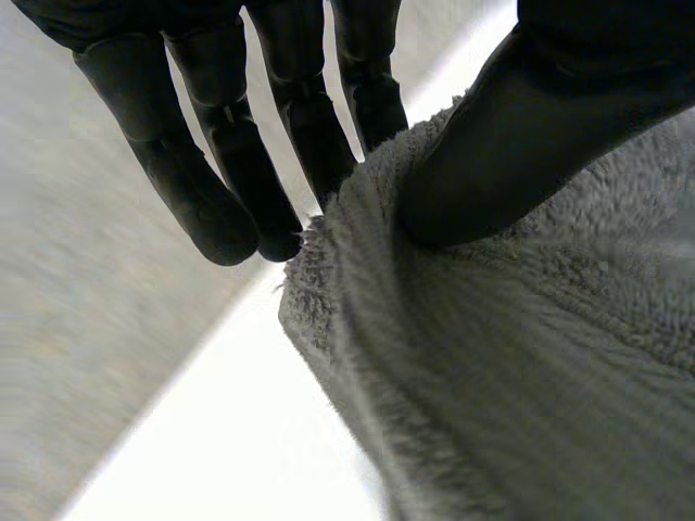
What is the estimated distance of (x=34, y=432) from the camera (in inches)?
20.16

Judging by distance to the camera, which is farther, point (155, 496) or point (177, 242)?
point (177, 242)

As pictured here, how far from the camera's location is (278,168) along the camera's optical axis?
0.65 meters

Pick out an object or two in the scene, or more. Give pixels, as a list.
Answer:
- towel (512,380)

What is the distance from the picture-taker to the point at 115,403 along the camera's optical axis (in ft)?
1.82

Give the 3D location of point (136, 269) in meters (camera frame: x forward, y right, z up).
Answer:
(0.557, -0.279, -0.007)

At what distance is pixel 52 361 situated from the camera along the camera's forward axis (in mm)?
516

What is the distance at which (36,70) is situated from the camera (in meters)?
0.48

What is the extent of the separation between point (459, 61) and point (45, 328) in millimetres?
698

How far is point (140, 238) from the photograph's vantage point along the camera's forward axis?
0.56 m

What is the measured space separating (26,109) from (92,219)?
0.14m

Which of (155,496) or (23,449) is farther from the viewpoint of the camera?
(23,449)

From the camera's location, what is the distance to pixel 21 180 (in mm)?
485

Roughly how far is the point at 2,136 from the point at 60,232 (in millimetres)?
118

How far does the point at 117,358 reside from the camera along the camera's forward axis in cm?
55.4

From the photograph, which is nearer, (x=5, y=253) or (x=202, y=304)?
(x=5, y=253)

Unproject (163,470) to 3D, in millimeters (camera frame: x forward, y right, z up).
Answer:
(418, -183, -204)

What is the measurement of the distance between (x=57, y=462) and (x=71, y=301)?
0.20 metres
